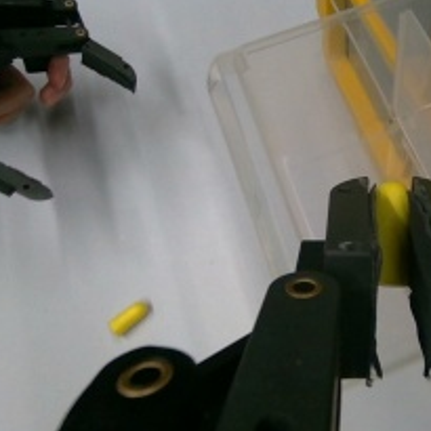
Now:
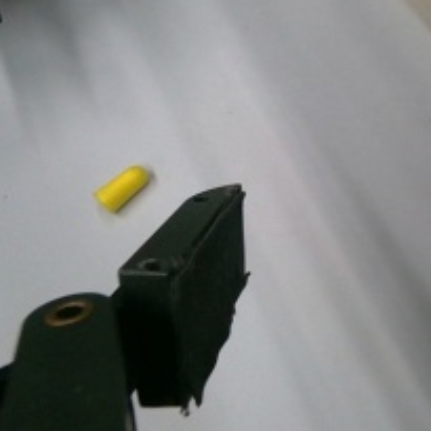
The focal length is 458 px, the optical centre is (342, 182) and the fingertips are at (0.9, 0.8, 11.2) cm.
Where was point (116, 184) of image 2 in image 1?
[124, 316]
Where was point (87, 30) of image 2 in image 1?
[116, 174]
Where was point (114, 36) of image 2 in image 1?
[135, 183]
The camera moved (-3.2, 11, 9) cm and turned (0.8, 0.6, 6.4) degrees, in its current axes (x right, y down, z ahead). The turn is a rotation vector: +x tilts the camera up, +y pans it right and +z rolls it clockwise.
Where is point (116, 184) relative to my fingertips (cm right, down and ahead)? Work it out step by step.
In image 1: (124, 316)
Lens distortion: small
Without the rotation = (124, 316) rotated by (-0.8, -0.6, -6.4) degrees = (134, 348)
Disparity in y = 348 - 184 = 164 px
Pixels from centre = 348 - 182 = 166 px
Depth = (focal length * move down - pixels from centre * move ahead) / disparity = (458 * 11 - 166 * 9) / 164 = (5038 - 1494) / 164 = 3544 / 164 = 21.6 cm
Right of the camera = (x - centre x) * depth / focal length = (116 - 342) * 21.6 / 458 = -10.7 cm
Down from the camera = (y - centre y) * depth / focal length = (184 - 182) * 21.6 / 458 = 0.1 cm
Offset = (right, down, depth) - fingertips = (-10.7, 0.1, 21.6) - (0.9, 0.8, 11.2) = (-11.6, -0.7, 10.4) cm
If I closed now, would that point be between the fingertips? no
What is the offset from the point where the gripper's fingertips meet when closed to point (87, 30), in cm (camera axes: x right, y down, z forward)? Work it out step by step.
In image 1: (116, 174)
Lens distortion: small
Without the rotation = (116, 174) rotated by (-0.8, -0.6, -6.4) degrees = (111, 206)
Disparity in y = 206 - 30 = 176 px
Pixels from centre = 206 - 182 = 24 px
Depth = (focal length * move down - pixels from centre * move ahead) / disparity = (458 * 11 - 24 * 9) / 176 = (5038 - 216) / 176 = 4822 / 176 = 27.4 cm
Right of the camera ~ -15.5 cm
Down from the camera ~ -9.2 cm
Offset = (right, down, depth) - fingertips = (-15.5, -9.2, 27.4) - (0.9, 0.8, 11.2) = (-16.4, -10.0, 16.2) cm
If I closed now, would that point be between the fingertips? no
